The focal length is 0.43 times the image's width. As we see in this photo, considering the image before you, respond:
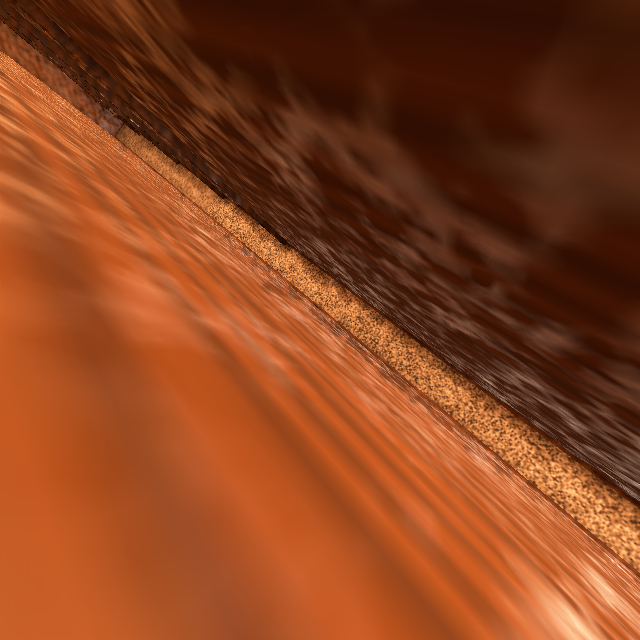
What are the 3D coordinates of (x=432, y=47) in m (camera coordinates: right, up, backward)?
(0.038, 0.091, -0.099)

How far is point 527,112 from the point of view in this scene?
3.76 inches

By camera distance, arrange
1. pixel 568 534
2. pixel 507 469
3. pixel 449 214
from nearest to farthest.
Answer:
pixel 449 214 < pixel 568 534 < pixel 507 469

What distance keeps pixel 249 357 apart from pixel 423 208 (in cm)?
15.4

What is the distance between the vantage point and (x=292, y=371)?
0.232 meters

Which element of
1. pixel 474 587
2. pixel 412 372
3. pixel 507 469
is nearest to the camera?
pixel 474 587

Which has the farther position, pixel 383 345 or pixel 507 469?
pixel 383 345

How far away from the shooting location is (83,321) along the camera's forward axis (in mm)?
108

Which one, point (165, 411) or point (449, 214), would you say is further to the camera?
point (449, 214)

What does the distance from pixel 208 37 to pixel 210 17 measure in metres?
0.027

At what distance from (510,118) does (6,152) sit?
31.7 centimetres

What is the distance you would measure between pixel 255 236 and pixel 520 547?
58.87 inches

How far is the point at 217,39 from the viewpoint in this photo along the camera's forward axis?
19.3 cm

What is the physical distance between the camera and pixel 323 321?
0.864 metres

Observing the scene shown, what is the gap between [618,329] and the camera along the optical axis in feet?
0.540

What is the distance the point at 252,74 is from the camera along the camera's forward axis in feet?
0.662

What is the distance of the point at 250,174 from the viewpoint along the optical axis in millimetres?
536

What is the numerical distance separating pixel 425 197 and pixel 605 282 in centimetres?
10.2

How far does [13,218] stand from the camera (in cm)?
13.8

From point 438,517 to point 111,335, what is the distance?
0.664 ft

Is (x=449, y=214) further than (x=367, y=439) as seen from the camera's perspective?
No

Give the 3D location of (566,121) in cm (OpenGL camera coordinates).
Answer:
(7.5, 6.1, -9.0)

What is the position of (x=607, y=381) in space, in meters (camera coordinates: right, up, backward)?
(0.231, -0.049, -0.236)
